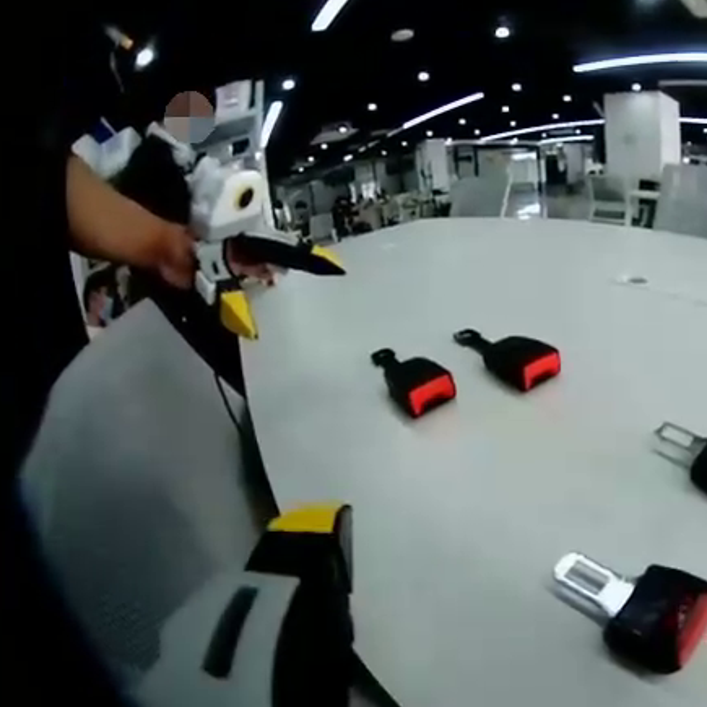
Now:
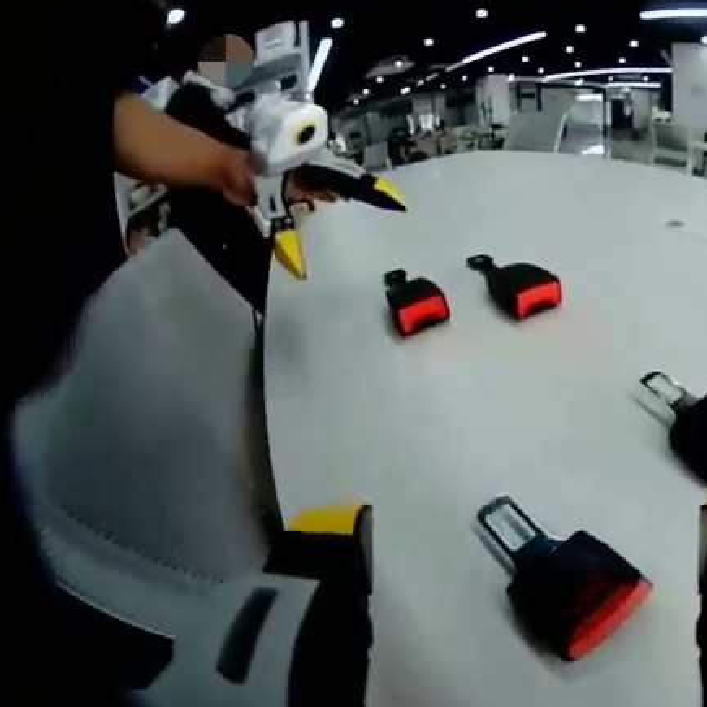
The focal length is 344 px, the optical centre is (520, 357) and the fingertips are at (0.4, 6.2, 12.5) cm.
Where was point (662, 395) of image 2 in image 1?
[676, 442]
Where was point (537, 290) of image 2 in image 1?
[540, 361]
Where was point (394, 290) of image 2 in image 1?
[388, 370]
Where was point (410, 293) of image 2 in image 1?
[412, 374]
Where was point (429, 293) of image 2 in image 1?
[434, 373]
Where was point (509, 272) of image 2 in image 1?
[505, 346]
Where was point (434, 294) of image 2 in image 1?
[440, 374]
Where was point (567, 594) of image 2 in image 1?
[659, 619]
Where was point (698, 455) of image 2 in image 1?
out of view
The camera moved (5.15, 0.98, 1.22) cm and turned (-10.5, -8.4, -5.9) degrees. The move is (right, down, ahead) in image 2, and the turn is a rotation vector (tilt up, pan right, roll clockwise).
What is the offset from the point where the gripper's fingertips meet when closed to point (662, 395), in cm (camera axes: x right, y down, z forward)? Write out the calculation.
Match in image 1: (676, 442)
Lens distortion: too large to triangulate
Depth by eye ≈ 21.2 cm
Right of the camera ≈ 9.4 cm
Down from the camera ≈ 2.5 cm
Offset = (right, down, depth) - fingertips = (9.4, 2.5, 21.2) - (0.4, 6.2, 12.5) = (9.0, -3.7, 8.7) cm
Between the fingers? no
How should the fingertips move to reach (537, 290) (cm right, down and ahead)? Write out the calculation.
Match in image 1: (540, 361)
Lens distortion: small
Corrected for the turn = (540, 361) rotated by (10.5, 8.4, 5.9) degrees = (595, 302)
Parallax in x = 595 - 537 = 58 px
Pixels from centre = 595 - 520 = 75 px
Depth = (focal length × move right - pixels from centre × move ahead) / parallax = (344 × 5.15 - 75 × 1.22) / 58 = (1771.6 - 91.5) / 58 = 1680.1 / 58 = 29.0 cm
Right of the camera ≈ 1.5 cm
Down from the camera ≈ -5.8 cm
Offset = (right, down, depth) - fingertips = (1.5, -5.8, 29.0) - (0.4, 6.2, 12.5) = (1.1, -12.0, 16.5) cm
Between the fingers? no
